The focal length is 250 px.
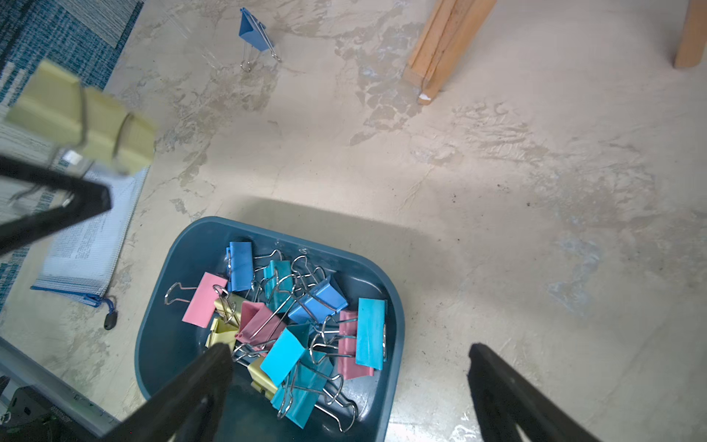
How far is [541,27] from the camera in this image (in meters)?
0.271

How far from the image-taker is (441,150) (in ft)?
0.882

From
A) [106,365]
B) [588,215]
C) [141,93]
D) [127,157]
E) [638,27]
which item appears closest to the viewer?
[127,157]

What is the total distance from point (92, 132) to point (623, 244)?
37.6 centimetres

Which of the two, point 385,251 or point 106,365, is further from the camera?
point 106,365

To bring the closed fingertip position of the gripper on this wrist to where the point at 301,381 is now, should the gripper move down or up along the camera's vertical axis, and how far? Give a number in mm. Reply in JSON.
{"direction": "down", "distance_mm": 81}

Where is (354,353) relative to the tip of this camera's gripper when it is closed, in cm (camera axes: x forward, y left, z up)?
(13.0, -0.4, -6.3)

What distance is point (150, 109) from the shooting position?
445mm

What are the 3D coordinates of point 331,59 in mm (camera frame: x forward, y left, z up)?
(347, 24, 207)

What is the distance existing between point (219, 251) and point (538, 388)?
13.13 inches

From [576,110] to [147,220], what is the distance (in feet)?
1.808

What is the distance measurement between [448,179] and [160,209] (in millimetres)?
405

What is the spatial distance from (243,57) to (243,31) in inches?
2.54

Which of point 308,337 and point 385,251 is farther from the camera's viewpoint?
point 385,251

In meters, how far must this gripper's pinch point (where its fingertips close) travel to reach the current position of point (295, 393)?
0.152

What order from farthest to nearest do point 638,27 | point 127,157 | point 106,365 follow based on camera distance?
point 106,365
point 638,27
point 127,157

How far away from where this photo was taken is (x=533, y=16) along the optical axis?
0.277 meters

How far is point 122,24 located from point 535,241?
894mm

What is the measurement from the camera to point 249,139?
0.355 metres

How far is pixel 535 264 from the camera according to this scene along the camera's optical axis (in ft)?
0.714

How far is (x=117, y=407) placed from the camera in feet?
1.009

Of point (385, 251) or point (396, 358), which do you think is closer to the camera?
point (396, 358)

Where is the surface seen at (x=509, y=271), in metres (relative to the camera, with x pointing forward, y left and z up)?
(0.222, -0.144, -0.044)

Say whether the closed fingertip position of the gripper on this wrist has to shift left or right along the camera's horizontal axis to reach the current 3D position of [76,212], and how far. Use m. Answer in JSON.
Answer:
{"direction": "left", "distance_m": 0.150}

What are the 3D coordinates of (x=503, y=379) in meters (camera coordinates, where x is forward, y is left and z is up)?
(0.075, -0.047, -0.046)

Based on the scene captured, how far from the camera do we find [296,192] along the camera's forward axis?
12.21 inches

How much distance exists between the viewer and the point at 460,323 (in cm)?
22.3
